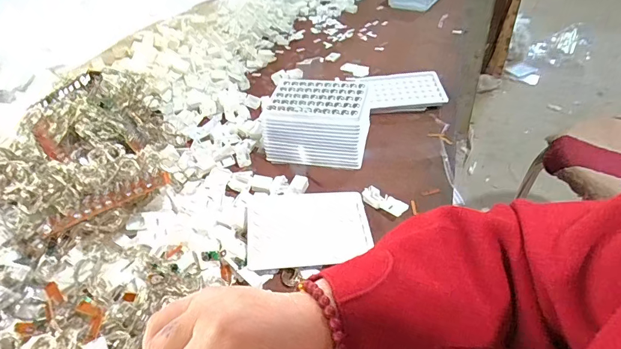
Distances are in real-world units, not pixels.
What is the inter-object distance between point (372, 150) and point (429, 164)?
0.076 meters

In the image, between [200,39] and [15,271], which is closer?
[15,271]

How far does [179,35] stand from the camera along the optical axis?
72.8cm

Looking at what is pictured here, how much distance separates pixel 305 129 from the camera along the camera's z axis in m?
0.502

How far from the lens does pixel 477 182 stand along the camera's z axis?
156.9 centimetres

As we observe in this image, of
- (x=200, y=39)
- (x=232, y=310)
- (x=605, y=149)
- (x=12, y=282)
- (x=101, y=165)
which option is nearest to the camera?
(x=232, y=310)

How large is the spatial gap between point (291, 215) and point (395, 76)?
13.56 inches

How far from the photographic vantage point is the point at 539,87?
228.8 centimetres

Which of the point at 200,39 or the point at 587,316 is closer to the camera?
the point at 587,316

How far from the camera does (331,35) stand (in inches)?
34.30

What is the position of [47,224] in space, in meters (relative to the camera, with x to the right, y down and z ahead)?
(-0.252, 0.048, 0.386)

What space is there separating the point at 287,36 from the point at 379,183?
496mm

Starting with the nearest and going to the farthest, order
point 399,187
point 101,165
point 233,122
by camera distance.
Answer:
point 101,165 → point 399,187 → point 233,122

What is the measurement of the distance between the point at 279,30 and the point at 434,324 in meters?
0.741

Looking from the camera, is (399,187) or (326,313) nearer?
(326,313)

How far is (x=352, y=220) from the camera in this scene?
44.9 centimetres

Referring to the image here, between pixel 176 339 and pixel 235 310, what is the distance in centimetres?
3.8

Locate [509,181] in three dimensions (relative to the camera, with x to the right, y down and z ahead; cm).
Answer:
(76.7, 2.9, 154.6)

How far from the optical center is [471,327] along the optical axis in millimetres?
295

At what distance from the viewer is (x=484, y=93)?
6.933 ft

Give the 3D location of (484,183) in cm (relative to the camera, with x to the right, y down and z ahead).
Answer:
(67.7, 3.6, 155.8)

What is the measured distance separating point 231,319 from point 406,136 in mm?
398

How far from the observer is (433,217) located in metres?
0.337
